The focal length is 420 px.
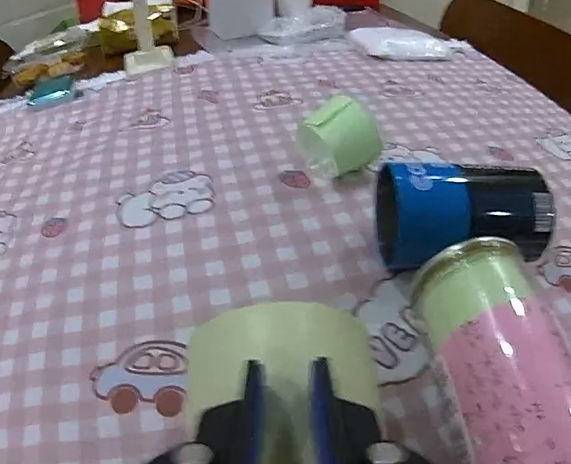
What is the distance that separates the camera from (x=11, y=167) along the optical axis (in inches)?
15.00

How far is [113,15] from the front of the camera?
61.8 centimetres

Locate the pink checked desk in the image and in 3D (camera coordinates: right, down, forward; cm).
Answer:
(59, 288), at (-15.5, 3.6, 25.7)

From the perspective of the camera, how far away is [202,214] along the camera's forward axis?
310 mm

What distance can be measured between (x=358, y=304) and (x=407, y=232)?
0.175 ft

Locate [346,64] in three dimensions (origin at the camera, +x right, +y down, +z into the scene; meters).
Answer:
(0.083, -0.232, 0.545)

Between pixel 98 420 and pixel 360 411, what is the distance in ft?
0.530

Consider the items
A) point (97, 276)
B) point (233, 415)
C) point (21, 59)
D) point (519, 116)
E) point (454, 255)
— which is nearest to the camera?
point (233, 415)

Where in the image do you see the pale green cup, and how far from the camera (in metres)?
(280,355), 0.119 metres

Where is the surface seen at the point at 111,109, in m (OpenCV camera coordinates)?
(-0.209, -0.152, 0.465)

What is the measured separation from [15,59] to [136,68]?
0.766ft

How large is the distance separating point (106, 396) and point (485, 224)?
9.17 inches

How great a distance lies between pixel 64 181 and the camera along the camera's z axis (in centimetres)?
35.0

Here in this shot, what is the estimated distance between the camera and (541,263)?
0.268m

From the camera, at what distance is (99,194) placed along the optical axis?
1.097 ft

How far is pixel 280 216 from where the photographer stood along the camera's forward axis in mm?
306

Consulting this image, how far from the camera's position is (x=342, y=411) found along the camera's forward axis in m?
0.090

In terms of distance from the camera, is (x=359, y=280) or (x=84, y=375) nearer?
(x=84, y=375)

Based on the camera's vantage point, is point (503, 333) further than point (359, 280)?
No
